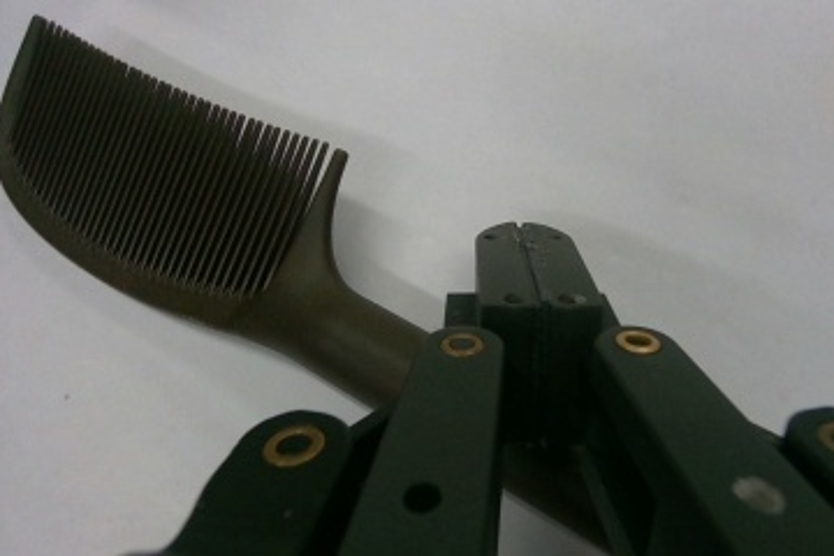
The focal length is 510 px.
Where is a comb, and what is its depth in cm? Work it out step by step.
Pixel: (179, 193)
Opposite edges: (169, 310), (254, 120)
Apparent span = sqrt((254 - 169)^2 + (310 - 120)^2) = 208 px
Real span: about 4.7 cm
Distance = focal length * real span / apparent span = 510 * 4.7 / 208 = 11.5 cm
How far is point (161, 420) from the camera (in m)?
0.12
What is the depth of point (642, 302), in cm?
10.8
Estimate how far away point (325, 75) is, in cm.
13.7
